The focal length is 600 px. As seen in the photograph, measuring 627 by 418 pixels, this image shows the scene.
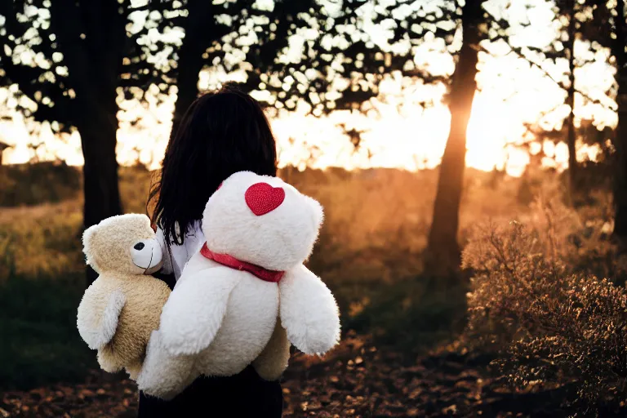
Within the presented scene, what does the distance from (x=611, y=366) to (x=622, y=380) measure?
93mm

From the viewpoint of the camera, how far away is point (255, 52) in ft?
21.2

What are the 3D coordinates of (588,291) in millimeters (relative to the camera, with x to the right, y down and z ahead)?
(1695, 506, 3711)

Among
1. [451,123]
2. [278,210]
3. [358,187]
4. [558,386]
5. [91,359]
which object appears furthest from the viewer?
[358,187]

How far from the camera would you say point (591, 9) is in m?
8.12

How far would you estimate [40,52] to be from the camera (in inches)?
249

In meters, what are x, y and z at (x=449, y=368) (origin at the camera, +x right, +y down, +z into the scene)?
(1.32, 1.55, 5.84)

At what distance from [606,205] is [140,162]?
8724 mm

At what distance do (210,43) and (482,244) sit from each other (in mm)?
3641

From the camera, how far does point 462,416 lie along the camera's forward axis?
4.75 m

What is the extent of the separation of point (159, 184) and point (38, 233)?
33.4ft

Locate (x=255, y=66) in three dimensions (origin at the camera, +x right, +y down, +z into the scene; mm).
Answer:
(-630, -1537, 6488)

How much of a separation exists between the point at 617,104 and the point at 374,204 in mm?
5856

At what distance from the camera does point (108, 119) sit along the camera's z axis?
6.51 m

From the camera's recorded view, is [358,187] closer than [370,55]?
No

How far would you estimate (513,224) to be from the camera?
4.68 meters

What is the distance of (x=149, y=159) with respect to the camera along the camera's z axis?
23.6ft

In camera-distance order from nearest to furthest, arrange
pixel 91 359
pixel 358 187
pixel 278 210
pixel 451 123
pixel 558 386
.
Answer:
1. pixel 278 210
2. pixel 558 386
3. pixel 91 359
4. pixel 451 123
5. pixel 358 187

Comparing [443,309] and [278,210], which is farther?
[443,309]

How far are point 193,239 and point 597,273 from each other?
5.87 meters

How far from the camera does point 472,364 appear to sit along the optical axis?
5863 millimetres

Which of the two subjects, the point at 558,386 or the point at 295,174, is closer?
the point at 558,386

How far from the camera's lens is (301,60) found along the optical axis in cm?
661
